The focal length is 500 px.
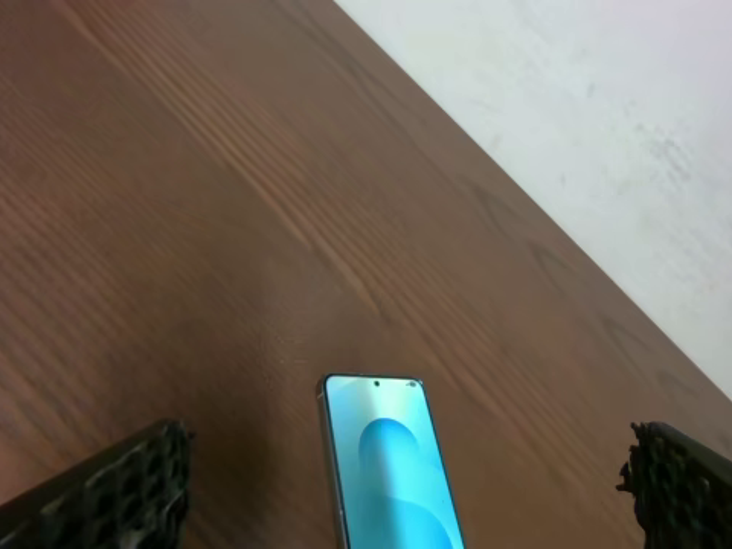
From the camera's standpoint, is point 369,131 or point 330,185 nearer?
point 330,185

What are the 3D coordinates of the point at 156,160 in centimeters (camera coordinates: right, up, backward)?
(-11.9, 6.5, -29.5)

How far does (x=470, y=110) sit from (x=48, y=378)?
20.52 inches

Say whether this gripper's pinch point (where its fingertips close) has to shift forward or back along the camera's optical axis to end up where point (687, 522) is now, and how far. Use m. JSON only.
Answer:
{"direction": "back", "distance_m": 0.020}

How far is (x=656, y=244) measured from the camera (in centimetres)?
56.8

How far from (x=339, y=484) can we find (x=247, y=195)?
0.599 ft

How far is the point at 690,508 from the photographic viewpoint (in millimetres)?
73

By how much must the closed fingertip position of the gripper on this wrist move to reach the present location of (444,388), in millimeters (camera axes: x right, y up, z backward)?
(44, -40, -226)

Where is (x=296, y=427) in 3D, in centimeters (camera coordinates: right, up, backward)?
(-3.4, -7.5, -24.7)

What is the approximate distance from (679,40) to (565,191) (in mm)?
193

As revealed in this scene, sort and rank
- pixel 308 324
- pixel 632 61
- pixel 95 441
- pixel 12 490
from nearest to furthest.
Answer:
pixel 12 490
pixel 95 441
pixel 308 324
pixel 632 61

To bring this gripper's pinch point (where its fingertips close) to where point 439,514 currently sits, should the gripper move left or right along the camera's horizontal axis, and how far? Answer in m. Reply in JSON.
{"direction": "right", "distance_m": 0.031}

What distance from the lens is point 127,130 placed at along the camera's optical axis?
0.970ft

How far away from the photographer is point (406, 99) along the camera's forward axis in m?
0.549

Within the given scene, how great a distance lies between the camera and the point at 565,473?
33.9 centimetres

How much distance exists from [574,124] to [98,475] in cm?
58.8

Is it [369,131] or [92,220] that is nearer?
[92,220]

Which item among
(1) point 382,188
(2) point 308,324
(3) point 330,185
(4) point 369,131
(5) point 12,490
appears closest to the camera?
(5) point 12,490

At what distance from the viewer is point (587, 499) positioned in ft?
1.107

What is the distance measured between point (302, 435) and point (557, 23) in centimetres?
50.2

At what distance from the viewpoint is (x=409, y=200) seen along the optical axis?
43.0cm

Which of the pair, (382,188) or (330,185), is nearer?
(330,185)

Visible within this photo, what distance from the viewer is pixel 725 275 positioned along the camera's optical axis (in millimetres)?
550

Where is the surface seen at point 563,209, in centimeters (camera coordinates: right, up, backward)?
(24.5, 8.1, -59.5)

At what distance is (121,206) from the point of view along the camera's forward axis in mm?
264

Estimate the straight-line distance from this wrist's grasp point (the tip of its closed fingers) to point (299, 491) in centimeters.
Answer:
15.4
